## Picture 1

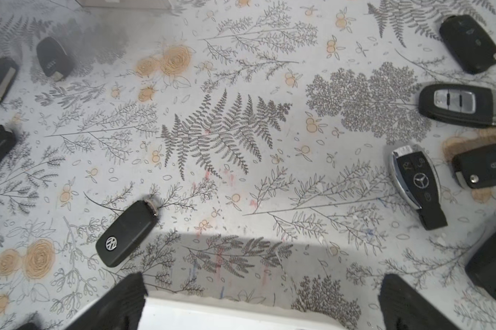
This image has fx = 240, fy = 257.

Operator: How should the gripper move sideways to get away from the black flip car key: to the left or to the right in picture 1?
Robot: Right
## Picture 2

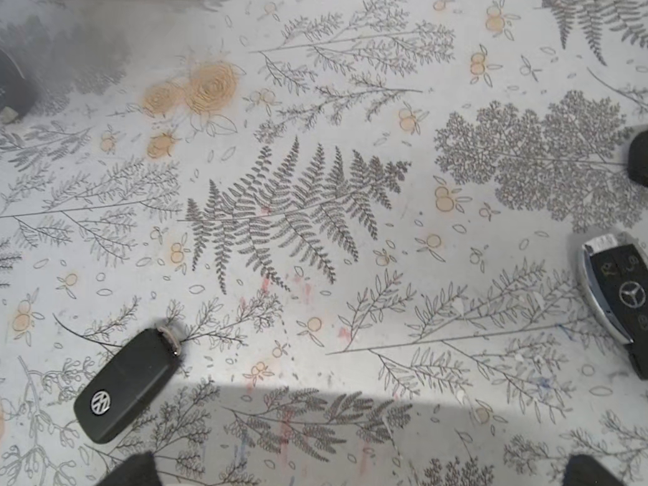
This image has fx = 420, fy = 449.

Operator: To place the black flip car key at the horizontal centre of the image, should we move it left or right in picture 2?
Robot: Right
